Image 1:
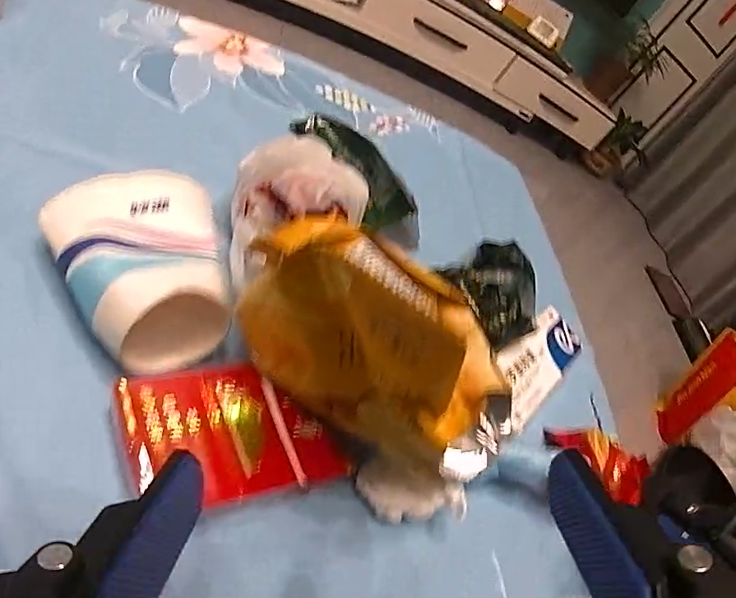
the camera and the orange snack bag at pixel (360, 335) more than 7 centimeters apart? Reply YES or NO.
YES
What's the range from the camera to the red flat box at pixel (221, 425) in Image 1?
18.6 centimeters
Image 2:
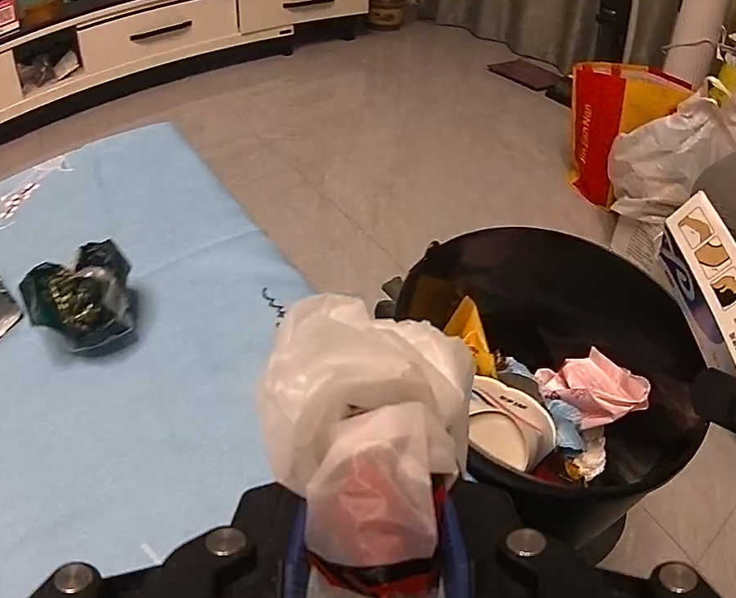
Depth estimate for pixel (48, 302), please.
25.7 centimeters
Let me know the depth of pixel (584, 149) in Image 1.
217.1 centimeters
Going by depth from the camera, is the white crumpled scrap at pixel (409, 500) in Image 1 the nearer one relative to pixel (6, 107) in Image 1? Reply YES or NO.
YES
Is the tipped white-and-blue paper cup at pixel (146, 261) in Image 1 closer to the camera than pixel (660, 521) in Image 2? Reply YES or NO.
YES
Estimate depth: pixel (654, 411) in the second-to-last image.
128.2 centimeters
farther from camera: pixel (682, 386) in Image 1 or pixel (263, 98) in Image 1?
pixel (682, 386) in Image 1
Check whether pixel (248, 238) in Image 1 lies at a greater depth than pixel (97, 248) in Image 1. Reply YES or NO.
YES
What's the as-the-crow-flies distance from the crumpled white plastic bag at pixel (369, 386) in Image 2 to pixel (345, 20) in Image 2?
229.2 centimeters
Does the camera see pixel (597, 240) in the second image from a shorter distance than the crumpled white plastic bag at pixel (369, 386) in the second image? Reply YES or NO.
NO
